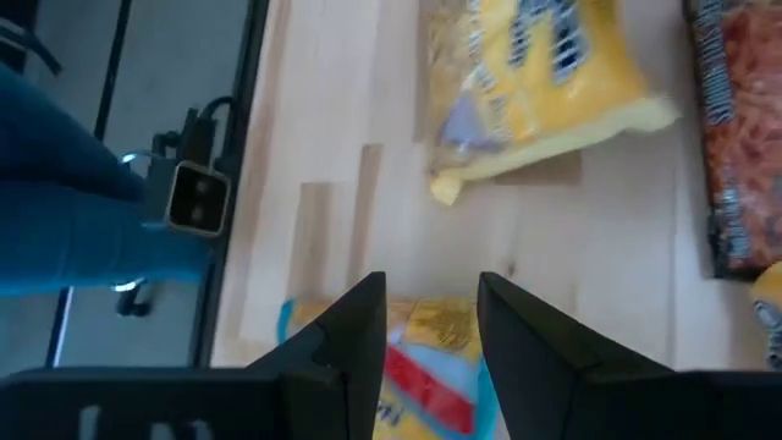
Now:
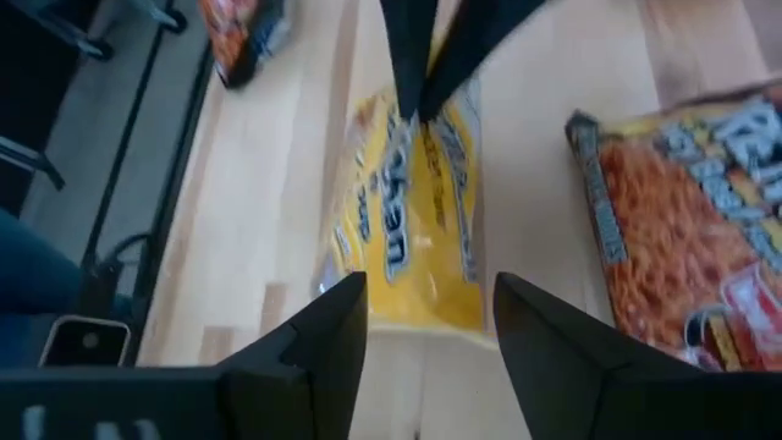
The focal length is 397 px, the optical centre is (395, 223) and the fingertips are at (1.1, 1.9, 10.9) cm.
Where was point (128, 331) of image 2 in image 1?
[228, 186]
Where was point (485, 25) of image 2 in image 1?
out of view
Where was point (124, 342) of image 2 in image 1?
[225, 197]
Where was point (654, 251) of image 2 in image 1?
[765, 109]
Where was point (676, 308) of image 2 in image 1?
[775, 160]
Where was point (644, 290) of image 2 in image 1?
[746, 144]
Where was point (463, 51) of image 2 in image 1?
out of view
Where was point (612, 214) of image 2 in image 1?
[725, 79]
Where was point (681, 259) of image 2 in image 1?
out of view
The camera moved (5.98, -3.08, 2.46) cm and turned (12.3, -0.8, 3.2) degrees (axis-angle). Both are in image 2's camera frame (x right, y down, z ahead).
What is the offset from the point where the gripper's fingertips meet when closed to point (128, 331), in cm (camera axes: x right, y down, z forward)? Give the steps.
Match in image 1: (228, 186)
Lens distortion: small
Corrected for the turn = (228, 186) rotated by (-12.3, 0.8, -3.2) degrees = (234, 281)
Shift in x = 234 - 128 = 106 px
Pixels from centre = 234 - 395 = -161 px
Depth = (focal length * move right - pixels from centre * move ahead) / shift = (397 * 5.98 - (-161) * 2.46) / 106 = (2374.06 - (-396.06)) / 106 = 2770.12 / 106 = 26.1 cm
Right of the camera ~ -17.8 cm
Down from the camera ~ 7.2 cm
From the fingertips = (right, down, depth) - fingertips = (-17.8, 7.2, 26.1) - (1.1, 1.9, 10.9) = (-18.9, 5.3, 15.2) cm
Between the fingers? no
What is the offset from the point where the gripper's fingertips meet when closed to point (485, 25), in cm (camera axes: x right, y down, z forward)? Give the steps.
Match in image 1: out of view, so can't triangulate
Estimated depth ~ 10.4 cm
Right of the camera = (x - centre x) * depth / focal length = (485 - 395) * 10.4 / 397 = 2.4 cm
Down from the camera = (y - centre y) * depth / focal length = (25 - 223) * 10.4 / 397 = -5.2 cm
From the fingertips = (right, down, depth) - fingertips = (2.4, -5.2, 10.4) - (1.1, 1.9, 10.9) = (1.3, -7.1, -0.5) cm
Between the fingers? no
